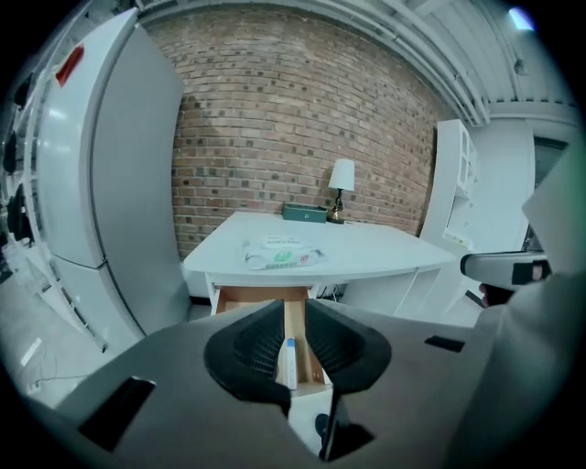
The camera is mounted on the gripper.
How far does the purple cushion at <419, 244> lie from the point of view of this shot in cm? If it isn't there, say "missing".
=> missing
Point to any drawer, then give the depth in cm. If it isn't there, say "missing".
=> <248, 296>, 45.6 cm
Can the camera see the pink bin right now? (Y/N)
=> N
